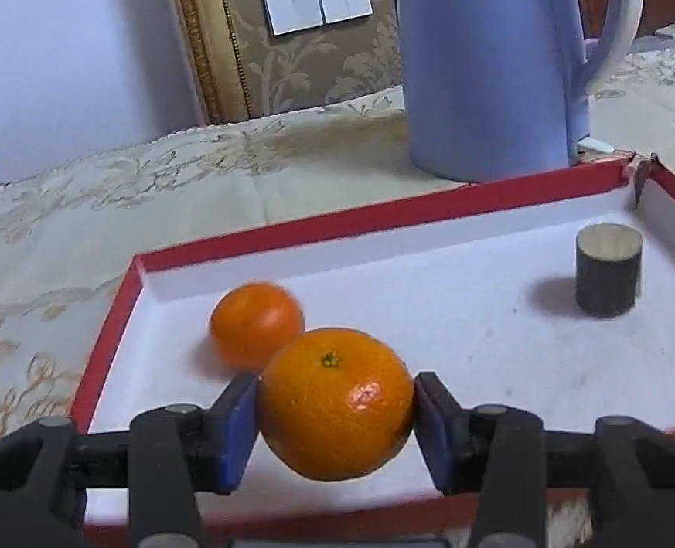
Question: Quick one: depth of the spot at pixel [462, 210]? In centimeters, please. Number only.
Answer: 32.5

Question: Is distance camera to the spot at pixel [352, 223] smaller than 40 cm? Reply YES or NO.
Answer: YES

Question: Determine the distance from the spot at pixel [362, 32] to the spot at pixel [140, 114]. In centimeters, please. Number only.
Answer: 39.1

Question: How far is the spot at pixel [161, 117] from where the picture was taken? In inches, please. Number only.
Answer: 35.7

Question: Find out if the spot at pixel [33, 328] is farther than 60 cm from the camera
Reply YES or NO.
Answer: NO

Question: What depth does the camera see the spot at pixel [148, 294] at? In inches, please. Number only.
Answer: 13.0

